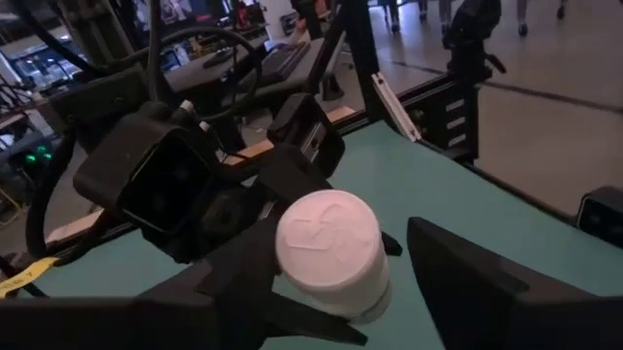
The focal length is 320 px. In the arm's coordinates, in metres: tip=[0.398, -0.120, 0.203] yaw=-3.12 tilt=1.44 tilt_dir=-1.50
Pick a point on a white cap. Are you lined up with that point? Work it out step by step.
White cap: at (327, 243)
Where the gripper would land if lowered straight down: below the picture
Offset right in the picture ≈ -0.004 m
Offset up in the picture ≈ -0.013 m, after correcting for the viewing angle (in raw pixels, the point is above the landing spot)
Picture right, in the arm's axes = (cos(yaw), sin(yaw)) = (cos(-3.12), sin(-3.12)) = (-1.000, -0.022)
Picture up, in the arm's axes = (-sin(yaw), cos(yaw)) = (0.022, -1.000)
Move = offset right × picture right + offset up × picture up = -0.004 × (-1.000, -0.022) + (-0.013) × (0.022, -1.000) = (0.004, 0.013) m
Goal = tip + move = (0.398, -0.120) + (0.004, 0.013) = (0.402, -0.107) m
Length of the move = √(0.004² + 0.013²) = 0.014 m
Lined up (within 0.02 m)? 0.014 < 0.02, so yes
